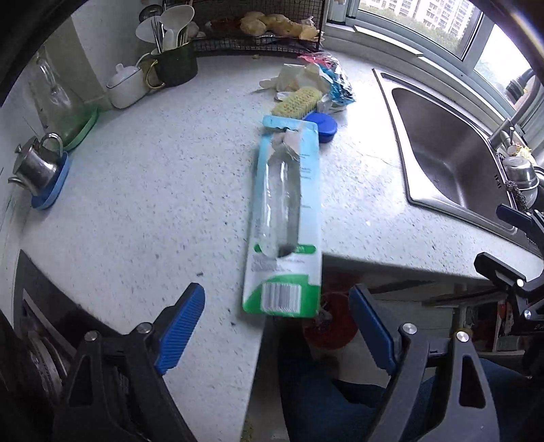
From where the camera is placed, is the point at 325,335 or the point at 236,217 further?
the point at 325,335

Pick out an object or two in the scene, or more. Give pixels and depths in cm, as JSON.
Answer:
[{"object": "yellow scrubbing brush", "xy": [296, 101], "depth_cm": 25.0}, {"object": "shiny foil wrapper", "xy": [335, 85], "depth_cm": 25.2}, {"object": "long empty blister pack", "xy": [285, 218], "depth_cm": 20.4}, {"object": "blue round lid", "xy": [323, 126], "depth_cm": 24.0}]

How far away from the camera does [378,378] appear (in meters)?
0.782

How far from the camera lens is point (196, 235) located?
209 mm

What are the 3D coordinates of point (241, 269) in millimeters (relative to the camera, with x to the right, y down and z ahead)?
(-32, 40, 199)

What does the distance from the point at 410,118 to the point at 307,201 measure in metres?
0.509

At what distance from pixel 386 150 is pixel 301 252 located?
0.698ft

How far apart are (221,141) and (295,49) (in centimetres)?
30.7

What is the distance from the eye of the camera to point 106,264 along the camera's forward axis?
0.622 feet

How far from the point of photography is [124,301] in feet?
0.581

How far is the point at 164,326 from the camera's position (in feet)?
0.236

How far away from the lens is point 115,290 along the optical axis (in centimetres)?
18.0

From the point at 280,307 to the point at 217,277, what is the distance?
7.0cm

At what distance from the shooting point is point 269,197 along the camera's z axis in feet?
0.702

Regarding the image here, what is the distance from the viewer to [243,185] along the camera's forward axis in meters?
0.232

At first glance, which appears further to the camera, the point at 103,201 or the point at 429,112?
the point at 429,112

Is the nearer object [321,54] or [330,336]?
[321,54]

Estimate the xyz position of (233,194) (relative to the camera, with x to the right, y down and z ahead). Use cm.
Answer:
(-4.7, -3.8, 22.8)
